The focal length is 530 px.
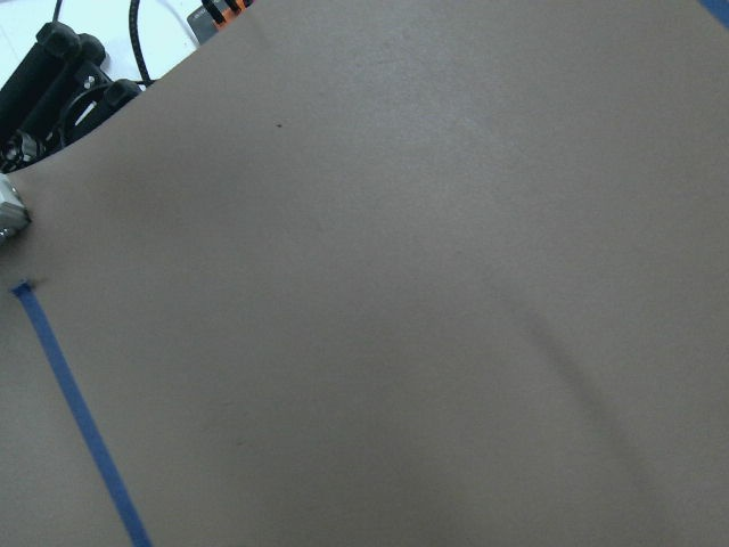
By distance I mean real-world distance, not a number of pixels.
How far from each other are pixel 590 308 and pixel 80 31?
0.498m

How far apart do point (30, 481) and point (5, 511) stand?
0.90 inches

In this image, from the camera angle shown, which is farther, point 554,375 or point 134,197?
point 134,197

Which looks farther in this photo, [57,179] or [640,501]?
[57,179]

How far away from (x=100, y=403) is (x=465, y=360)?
205mm

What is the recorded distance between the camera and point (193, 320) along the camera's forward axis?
0.966 feet

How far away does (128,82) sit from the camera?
15.96 inches

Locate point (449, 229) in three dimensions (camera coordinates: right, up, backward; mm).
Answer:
(43, 22, -273)

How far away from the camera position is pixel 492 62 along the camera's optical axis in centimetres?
28.4

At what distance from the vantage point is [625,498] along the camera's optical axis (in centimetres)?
23.6

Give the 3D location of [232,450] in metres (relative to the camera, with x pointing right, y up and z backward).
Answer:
(-0.070, -0.094, -0.277)

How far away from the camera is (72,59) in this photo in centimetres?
40.8

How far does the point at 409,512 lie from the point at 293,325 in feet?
0.359

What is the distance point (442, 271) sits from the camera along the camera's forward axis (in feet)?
0.886

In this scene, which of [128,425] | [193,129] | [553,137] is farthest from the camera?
[193,129]

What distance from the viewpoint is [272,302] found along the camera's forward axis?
286 millimetres

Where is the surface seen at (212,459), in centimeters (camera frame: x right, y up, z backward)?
(-8.1, -10.0, -27.9)

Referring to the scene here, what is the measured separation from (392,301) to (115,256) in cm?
16.8

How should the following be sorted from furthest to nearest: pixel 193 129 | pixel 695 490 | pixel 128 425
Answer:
pixel 193 129, pixel 128 425, pixel 695 490

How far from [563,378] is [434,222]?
3.90 inches

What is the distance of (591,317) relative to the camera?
252 millimetres

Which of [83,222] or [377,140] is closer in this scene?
[377,140]

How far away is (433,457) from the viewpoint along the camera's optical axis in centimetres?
25.6
